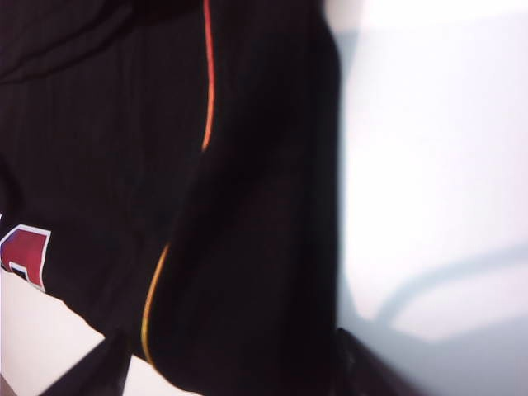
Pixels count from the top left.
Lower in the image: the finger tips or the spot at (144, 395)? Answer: In the image, the spot at (144, 395) appears lower than the finger tips.
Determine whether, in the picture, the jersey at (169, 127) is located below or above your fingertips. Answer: The jersey at (169, 127) appears above the fingertips in the picture.
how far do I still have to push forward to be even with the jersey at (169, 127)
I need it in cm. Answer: Still 8.1 cm.
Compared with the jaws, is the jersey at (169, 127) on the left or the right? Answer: Easy: left.
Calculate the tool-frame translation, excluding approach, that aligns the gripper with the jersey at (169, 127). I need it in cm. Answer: Move the gripper 3.3 cm to the left and 2.6 cm up.
